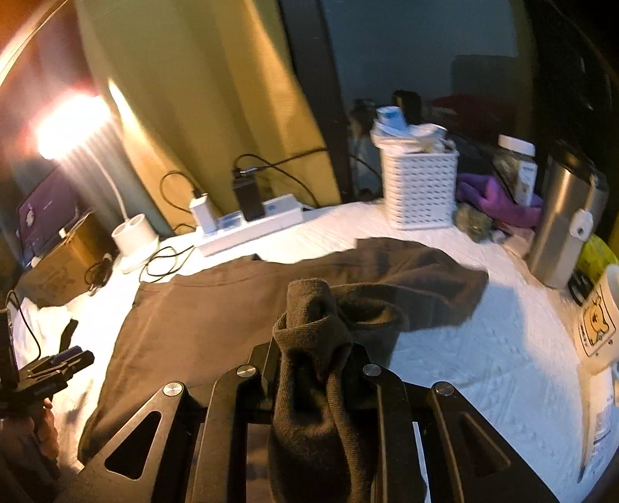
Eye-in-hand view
In camera coordinates, the white basket near [420, 190] has a depth of 0.272 m.
In camera coordinates, pixel [284, 154] has a depth of 0.340 m.
In camera coordinates, the garment near [313, 333] has a depth of 0.082 m.
In camera coordinates, pixel [314, 325] has a depth of 0.083 m.
In camera coordinates, pixel [137, 216] has a depth of 0.402 m.
